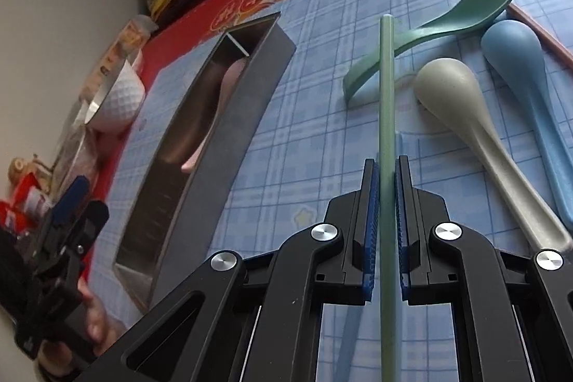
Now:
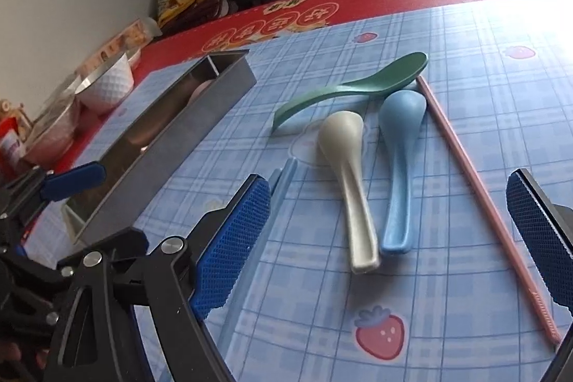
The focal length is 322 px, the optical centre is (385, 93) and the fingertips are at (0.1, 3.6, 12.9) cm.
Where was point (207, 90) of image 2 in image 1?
[244, 73]
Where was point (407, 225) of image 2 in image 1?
out of view
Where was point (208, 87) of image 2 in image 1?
[244, 69]
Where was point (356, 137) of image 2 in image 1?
[472, 88]
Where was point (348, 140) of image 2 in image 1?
[464, 93]
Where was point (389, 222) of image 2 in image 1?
[561, 187]
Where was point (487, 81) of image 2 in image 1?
out of view
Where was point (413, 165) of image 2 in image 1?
[553, 109]
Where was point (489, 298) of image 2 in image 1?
out of view
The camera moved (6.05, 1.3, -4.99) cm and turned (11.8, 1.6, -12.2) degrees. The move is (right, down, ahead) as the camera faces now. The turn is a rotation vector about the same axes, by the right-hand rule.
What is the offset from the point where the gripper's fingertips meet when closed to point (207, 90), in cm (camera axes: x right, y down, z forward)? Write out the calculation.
In image 1: (244, 73)
Lens distortion: too large to triangulate
Depth by eye ≈ 29.2 cm
Right of the camera ≈ -18.1 cm
Down from the camera ≈ -0.4 cm
Offset = (right, down, depth) − fingertips = (-18.1, -0.4, 29.2) − (0.1, 3.6, 12.9) = (-18.2, -4.0, 16.3) cm
Would the fingertips close on that exact spot? no
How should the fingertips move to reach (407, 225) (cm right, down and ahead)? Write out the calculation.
In image 1: out of view, so can't triangulate
Depth by eye ≈ 16.0 cm
Right of the camera ≈ 1.2 cm
Down from the camera ≈ 6.9 cm
Offset = (right, down, depth) − fingertips = (1.2, 6.9, 16.0) − (0.1, 3.6, 12.9) = (1.1, 3.3, 3.1) cm
Would the fingertips close on that exact spot? no
